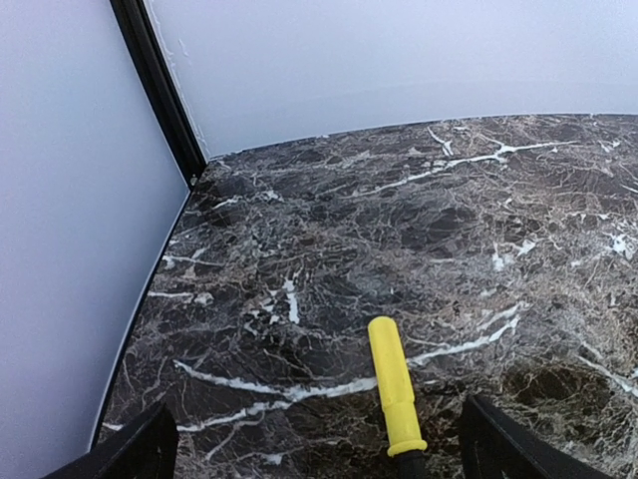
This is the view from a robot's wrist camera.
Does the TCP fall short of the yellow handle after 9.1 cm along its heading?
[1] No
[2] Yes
[1]
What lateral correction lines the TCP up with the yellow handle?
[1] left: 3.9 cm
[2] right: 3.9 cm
[2]
